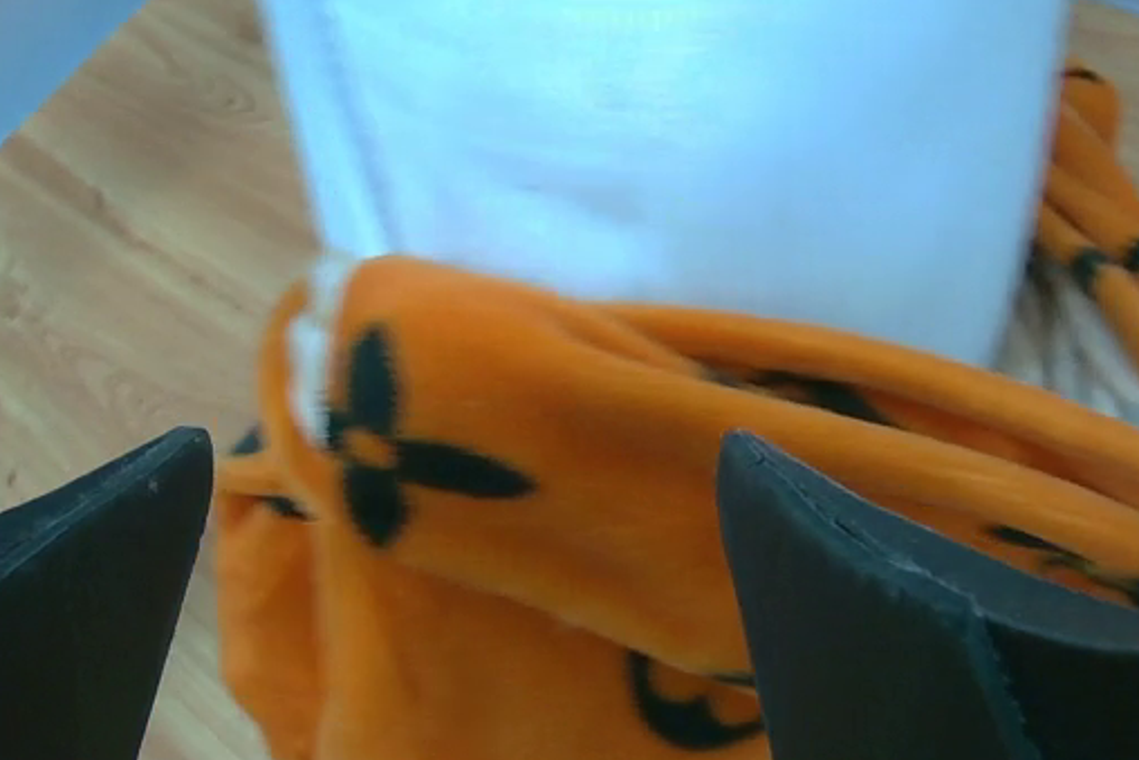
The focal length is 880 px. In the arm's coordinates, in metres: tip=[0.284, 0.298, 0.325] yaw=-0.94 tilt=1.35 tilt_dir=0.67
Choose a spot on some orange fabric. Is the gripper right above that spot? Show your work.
Orange fabric: at (483, 631)
Spot straight below the gripper: (498, 516)
Error right in the image ≈ -0.009 m
Error up in the image ≈ -0.019 m
Image right, in the arm's axes = (cos(yaw), sin(yaw)) = (cos(-0.94), sin(-0.94)) = (0.590, -0.808)
Image up, in the arm's axes = (-sin(yaw), cos(yaw)) = (0.808, 0.590)
Move = error right × image right + error up × image up = -0.009 × (0.590, -0.808) + (-0.019) × (0.808, 0.590) = (-0.021, -0.004) m
Target = tip + move = (0.284, 0.298) + (-0.021, -0.004) = (0.263, 0.294) m
Length of the move = √((-0.021)² + (-0.004)²) = 0.021 m
Lined up (within 0.02 m)? 0.021 ≥ 0.02, so no
